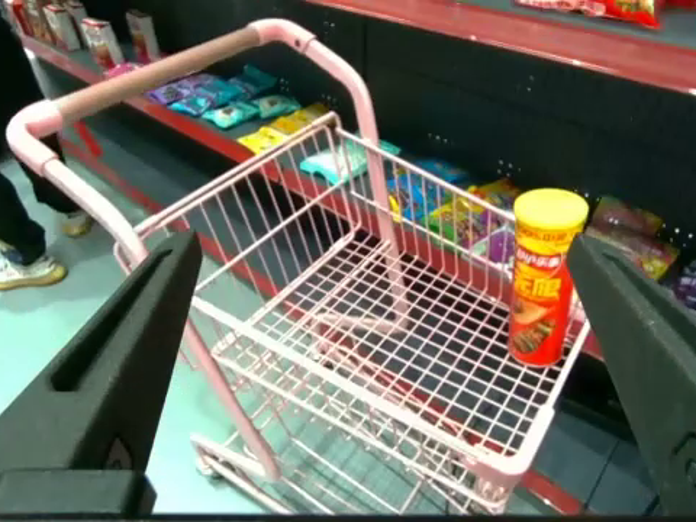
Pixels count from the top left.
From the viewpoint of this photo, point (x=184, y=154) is 2.033 m away.
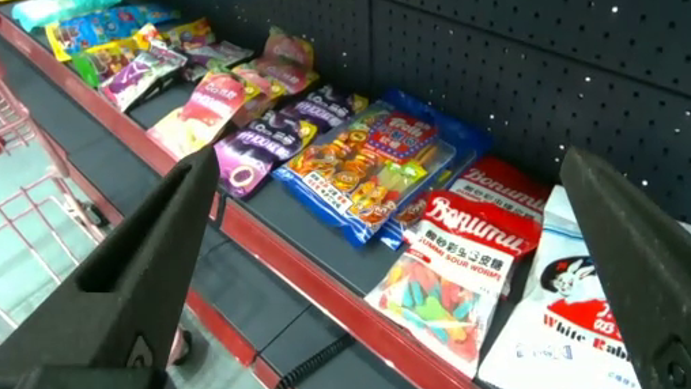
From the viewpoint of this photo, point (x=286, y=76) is 0.747 m away.
